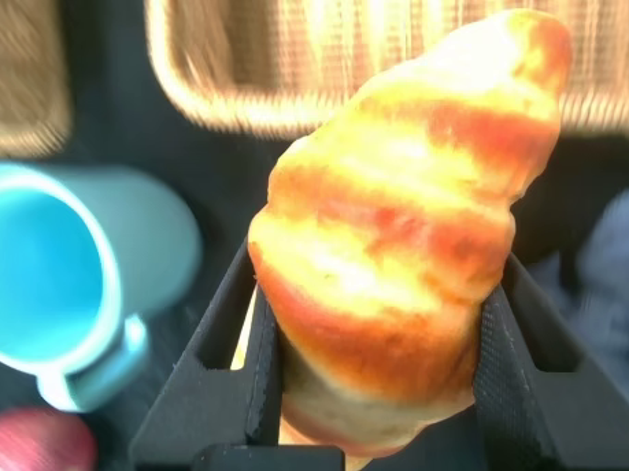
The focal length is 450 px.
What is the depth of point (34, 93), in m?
0.227
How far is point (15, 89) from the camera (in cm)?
21.6
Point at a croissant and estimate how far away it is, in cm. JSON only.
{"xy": [381, 230], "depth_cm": 8.0}
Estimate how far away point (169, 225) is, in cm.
20.9
